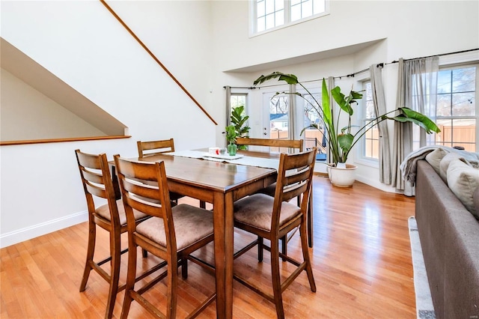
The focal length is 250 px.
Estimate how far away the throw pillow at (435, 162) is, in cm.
201.7
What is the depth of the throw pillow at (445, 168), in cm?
178.9
